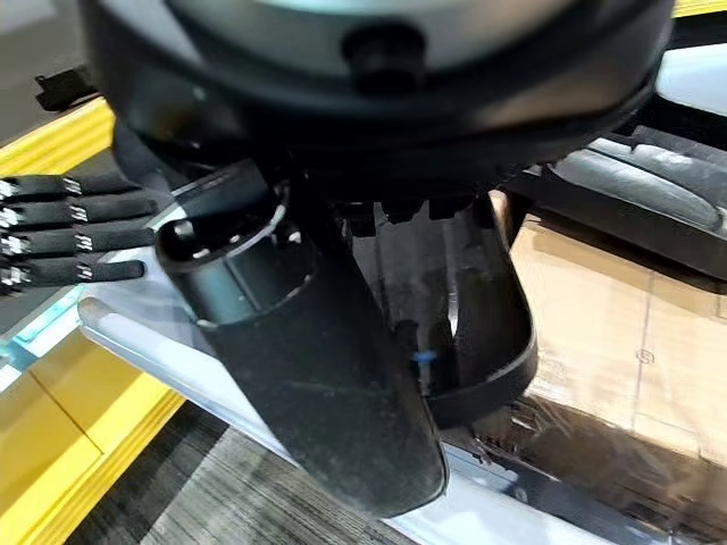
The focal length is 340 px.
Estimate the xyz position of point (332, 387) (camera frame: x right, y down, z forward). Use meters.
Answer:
(-0.006, 0.021, 0.069)

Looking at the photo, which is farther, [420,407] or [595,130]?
[420,407]

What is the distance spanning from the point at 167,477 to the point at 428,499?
2.559 feet

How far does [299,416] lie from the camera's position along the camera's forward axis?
0.233ft

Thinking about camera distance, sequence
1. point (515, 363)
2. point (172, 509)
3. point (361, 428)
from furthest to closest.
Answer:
point (172, 509)
point (515, 363)
point (361, 428)

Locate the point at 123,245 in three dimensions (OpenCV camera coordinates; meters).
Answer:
(-0.178, -0.028, 0.256)

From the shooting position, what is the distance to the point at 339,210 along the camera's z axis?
10.3cm

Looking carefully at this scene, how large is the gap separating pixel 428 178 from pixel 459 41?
0.085ft

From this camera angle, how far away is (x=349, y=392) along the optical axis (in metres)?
0.070

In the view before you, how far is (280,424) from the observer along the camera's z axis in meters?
0.072

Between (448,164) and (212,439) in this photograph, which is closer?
(448,164)

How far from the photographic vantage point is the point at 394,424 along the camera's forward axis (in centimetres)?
7.7

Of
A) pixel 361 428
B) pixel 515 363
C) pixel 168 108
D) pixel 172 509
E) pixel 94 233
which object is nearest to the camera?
pixel 168 108

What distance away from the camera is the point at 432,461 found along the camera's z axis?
0.288ft

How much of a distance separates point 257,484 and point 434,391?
647 mm

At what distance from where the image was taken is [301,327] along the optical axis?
0.212ft

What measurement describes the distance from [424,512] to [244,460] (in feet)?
2.078

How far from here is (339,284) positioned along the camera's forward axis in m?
0.068

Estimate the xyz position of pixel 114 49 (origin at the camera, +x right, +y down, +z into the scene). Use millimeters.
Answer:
(-34, -32, 47)

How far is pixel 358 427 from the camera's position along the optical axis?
74 mm

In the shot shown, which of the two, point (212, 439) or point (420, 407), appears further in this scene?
point (212, 439)

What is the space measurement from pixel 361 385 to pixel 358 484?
0.029 m

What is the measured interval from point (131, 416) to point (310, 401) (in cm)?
65.8
